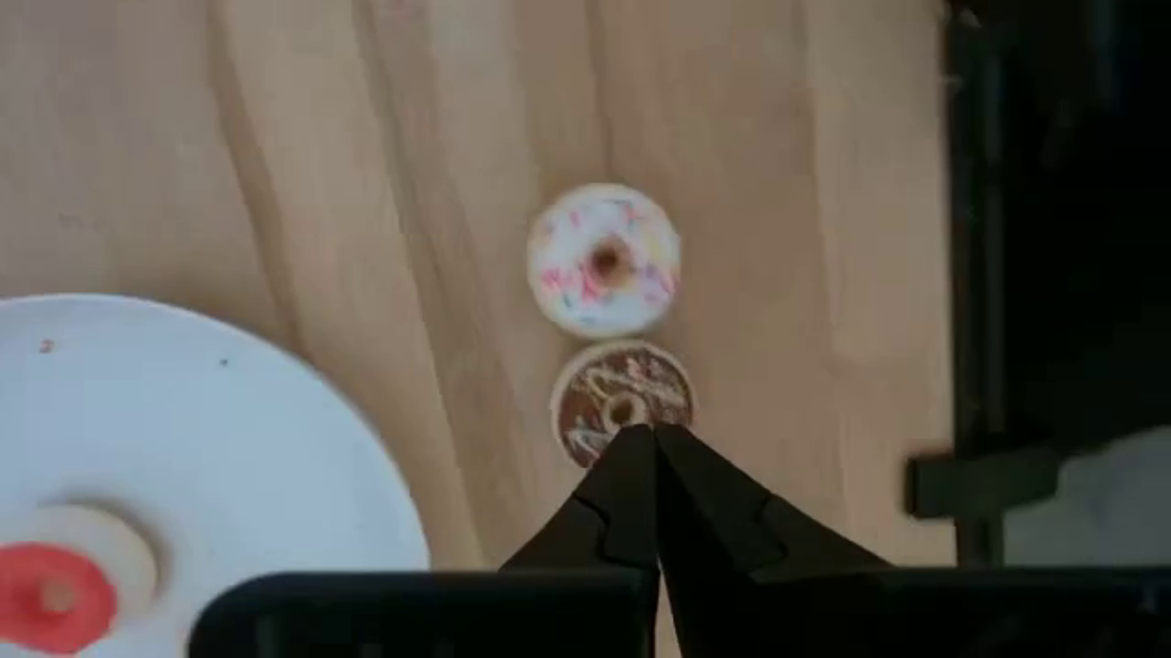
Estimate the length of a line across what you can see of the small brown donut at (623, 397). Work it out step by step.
Actual span ≈ 4.7 cm
Edges: (552, 422), (683, 367)
Apparent span = √((683 - 552)² + (422 - 367)²) = 142 px
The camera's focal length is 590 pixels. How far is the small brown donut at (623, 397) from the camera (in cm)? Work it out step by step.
Distance = focal length × actual span / apparent span = 590 × 4.7 / 142 = 19.5 cm
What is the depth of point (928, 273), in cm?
21.1
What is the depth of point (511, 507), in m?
0.219
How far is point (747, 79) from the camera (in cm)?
19.2
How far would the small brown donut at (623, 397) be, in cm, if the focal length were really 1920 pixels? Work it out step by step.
Distance = focal length × actual span / apparent span = 1920 × 4.7 / 142 = 63.5 cm
